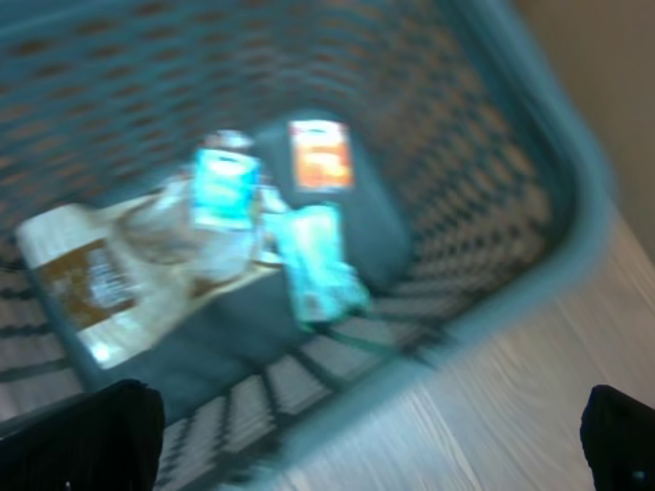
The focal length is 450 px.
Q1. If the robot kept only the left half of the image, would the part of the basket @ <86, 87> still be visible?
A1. Yes

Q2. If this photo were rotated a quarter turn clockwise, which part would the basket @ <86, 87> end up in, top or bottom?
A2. Top

